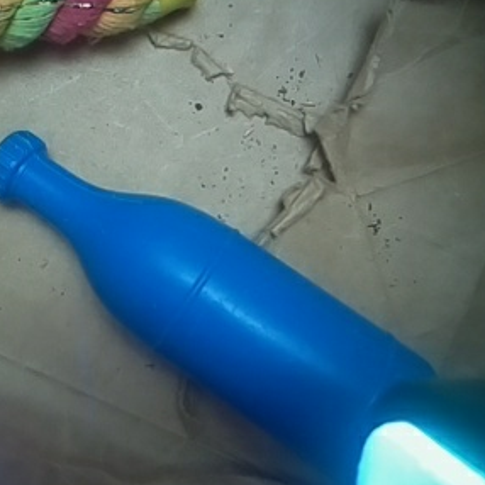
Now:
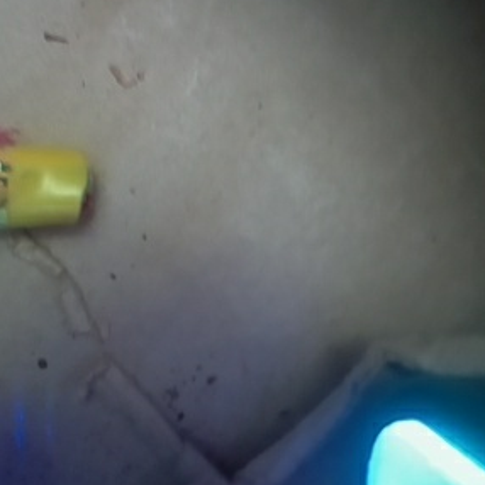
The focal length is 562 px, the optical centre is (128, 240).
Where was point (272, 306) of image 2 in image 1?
[318, 14]
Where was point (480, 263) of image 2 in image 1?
out of view
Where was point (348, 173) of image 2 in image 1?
out of view
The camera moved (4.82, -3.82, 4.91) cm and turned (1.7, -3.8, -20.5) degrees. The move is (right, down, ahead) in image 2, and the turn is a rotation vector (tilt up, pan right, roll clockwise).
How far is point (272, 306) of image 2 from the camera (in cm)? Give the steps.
Same point in image 1: (318, 14)
Lens distortion: small
Without the rotation = (318, 14) rotated by (-1.7, 3.8, 20.5) degrees = (424, 115)
Shift in y = 115 - 306 = -191 px
Pixels from centre = 115 - 240 = -125 px
Depth = (focal length · move down - pixels from centre · move ahead) / shift = (562 · (-3.82) - (-125) · 4.91) / (-191) = (-2146.84 - (-613.75)) / (-191) = -1533.09 / (-191) = 8.0 cm
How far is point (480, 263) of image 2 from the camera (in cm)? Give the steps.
Same point in image 1: out of view, so can't triangulate
Depth by eye ≈ 7.3 cm
